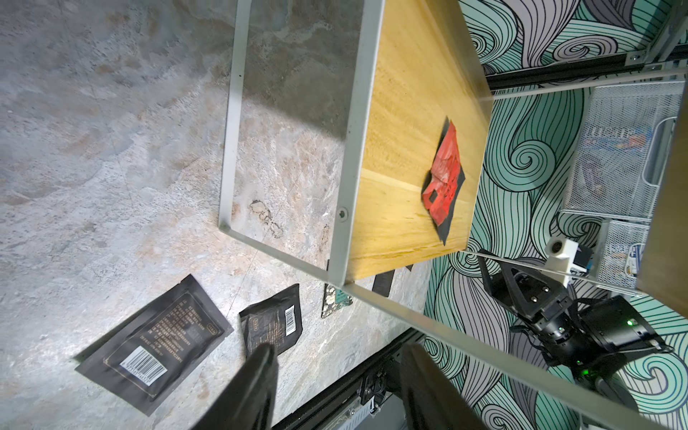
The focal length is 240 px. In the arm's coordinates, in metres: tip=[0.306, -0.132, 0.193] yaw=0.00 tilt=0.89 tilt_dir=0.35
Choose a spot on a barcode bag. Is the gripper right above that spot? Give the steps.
Barcode bag: at (147, 357)
Going straight down, the gripper lands at: (180, 251)
Gap right in the picture: about -0.034 m
Gap up in the picture: about -0.080 m
Picture right, in the arm's axes = (cos(yaw), sin(yaw)) = (cos(0.00), sin(0.00)) = (1.000, 0.000)
Picture up, in the arm's axes = (-sin(yaw), cos(yaw)) = (0.000, 1.000)
Move = gap right * picture right + gap up * picture up = -0.034 * (1.000, 0.000) + (-0.080) * (0.000, 1.000) = (-0.034, -0.080) m
New position = tip + move = (0.306, -0.132) + (-0.034, -0.080) = (0.272, -0.212) m
Length of the move = sqrt((-0.034)^2 + (-0.080)^2) = 0.087 m
Lined up (within 0.02 m)? 0.087 >= 0.02, so no
